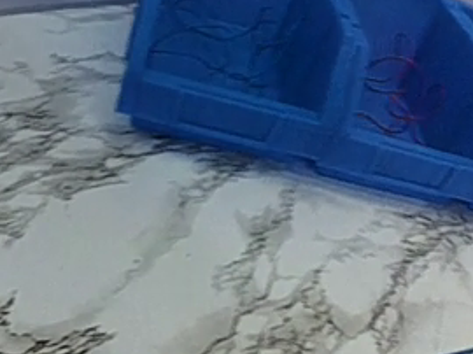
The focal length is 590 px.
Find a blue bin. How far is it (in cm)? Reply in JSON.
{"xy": [244, 53], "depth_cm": 57.3}
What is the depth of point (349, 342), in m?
0.335
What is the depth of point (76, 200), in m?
0.365
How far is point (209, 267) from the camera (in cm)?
35.5
